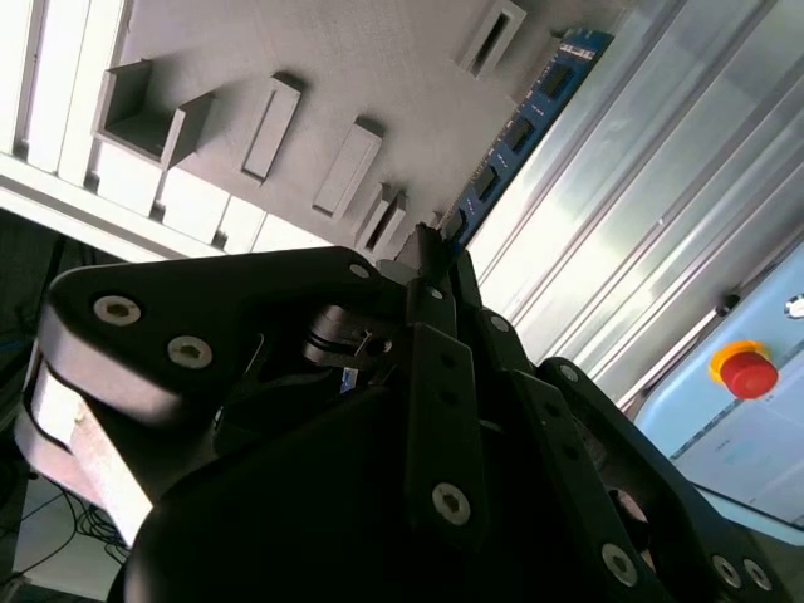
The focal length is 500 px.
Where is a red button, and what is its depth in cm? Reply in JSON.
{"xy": [749, 376], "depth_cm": 30.2}
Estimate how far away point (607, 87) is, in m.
0.264
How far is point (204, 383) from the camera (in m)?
0.070
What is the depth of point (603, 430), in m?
0.112
